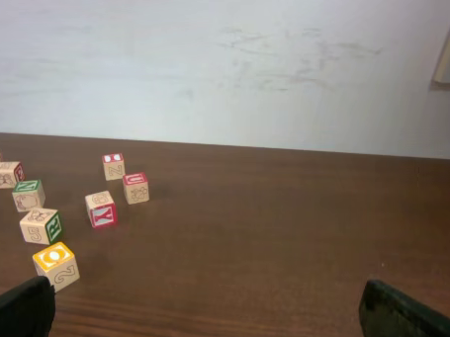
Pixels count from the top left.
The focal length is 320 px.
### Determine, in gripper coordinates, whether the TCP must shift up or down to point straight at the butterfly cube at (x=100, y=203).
Down

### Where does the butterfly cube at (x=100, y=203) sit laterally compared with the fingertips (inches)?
5.1 inches to the left

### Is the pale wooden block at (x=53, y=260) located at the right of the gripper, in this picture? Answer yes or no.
No

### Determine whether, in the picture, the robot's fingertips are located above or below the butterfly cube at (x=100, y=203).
Below

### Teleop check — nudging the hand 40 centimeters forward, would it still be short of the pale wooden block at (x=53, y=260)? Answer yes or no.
No

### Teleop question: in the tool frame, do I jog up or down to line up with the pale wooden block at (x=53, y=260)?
Down

